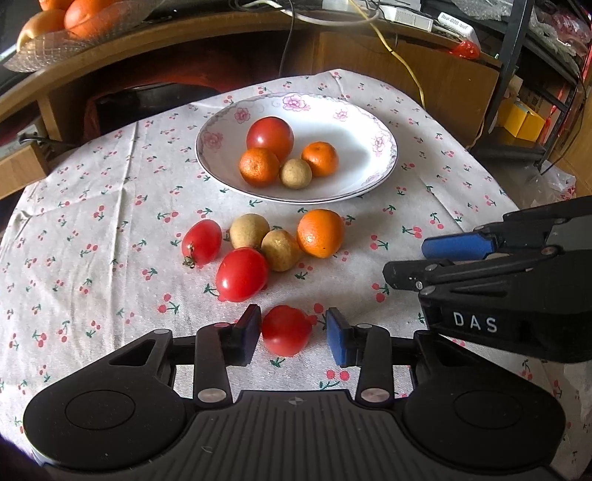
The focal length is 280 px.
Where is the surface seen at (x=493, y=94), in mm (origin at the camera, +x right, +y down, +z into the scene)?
(475, -373, 456)

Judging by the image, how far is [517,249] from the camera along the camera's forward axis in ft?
0.412

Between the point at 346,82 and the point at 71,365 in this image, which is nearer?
the point at 71,365

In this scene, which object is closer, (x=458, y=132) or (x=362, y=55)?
(x=362, y=55)

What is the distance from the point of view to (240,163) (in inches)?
8.20

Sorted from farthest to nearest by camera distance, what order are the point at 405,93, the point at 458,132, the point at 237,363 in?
the point at 458,132
the point at 405,93
the point at 237,363

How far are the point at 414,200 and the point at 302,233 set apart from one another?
4.81 inches

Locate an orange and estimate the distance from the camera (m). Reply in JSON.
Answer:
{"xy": [319, 232], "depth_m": 0.177}

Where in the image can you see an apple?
[70, 22]

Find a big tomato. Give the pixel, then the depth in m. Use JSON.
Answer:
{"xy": [269, 136], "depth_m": 0.219}

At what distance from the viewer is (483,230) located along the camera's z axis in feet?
0.466

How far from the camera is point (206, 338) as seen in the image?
91 millimetres

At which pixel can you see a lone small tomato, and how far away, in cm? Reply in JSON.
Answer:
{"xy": [286, 330], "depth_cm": 14.4}

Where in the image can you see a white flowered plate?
[366,181]

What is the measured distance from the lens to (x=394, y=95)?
34.6 cm

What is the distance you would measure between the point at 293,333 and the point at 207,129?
20.1 centimetres

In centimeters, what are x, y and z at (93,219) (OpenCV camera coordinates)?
(-18.9, -2.8, 20.7)

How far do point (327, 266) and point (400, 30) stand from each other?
16.33 inches

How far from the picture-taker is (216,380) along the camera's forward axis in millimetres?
68

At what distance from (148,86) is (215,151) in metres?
0.232

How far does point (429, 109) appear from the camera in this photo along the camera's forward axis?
17.10 inches

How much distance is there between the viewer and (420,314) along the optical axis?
0.171 metres
